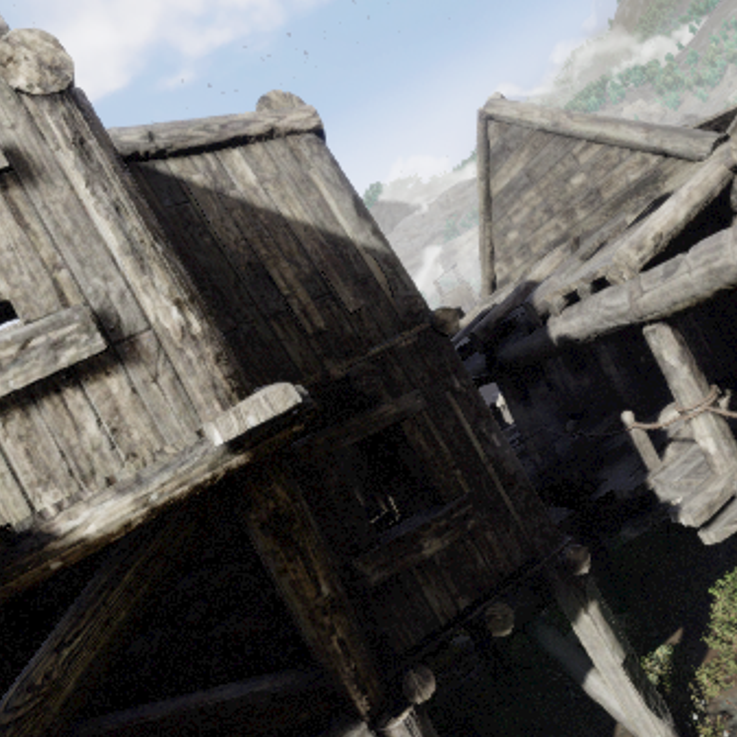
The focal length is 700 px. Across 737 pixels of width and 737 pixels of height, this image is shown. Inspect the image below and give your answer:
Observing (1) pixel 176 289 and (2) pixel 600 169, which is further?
(2) pixel 600 169

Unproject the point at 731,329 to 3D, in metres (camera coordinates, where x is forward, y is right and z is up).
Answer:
(9.45, 5.29, 0.56)

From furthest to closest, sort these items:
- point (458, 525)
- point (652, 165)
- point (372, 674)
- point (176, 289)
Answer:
1. point (652, 165)
2. point (458, 525)
3. point (372, 674)
4. point (176, 289)

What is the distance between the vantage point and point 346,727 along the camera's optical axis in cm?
647

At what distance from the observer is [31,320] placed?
439 centimetres

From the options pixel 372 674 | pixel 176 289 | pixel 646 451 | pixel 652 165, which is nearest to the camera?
pixel 176 289

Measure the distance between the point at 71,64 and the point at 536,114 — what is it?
829 cm

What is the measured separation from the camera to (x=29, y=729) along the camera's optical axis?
481 cm

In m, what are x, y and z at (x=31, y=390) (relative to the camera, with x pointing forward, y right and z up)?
(4.39, -1.84, -0.09)

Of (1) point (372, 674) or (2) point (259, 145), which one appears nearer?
(1) point (372, 674)

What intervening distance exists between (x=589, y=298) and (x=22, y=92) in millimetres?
6345

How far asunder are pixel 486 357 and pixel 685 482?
4.38 m

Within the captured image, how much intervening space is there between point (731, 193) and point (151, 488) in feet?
24.3

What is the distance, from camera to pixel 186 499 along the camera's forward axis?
440 cm

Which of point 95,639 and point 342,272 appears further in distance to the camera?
point 342,272

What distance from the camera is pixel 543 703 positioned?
33.5 ft

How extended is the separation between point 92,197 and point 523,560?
5.31 meters

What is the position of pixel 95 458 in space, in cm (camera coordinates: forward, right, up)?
(441, -150, -47)

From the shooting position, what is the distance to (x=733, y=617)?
330 inches

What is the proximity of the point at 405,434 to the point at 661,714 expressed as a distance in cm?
410

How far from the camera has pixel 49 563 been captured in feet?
13.7

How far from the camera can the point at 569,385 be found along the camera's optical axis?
1396 centimetres

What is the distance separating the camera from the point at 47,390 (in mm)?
4406
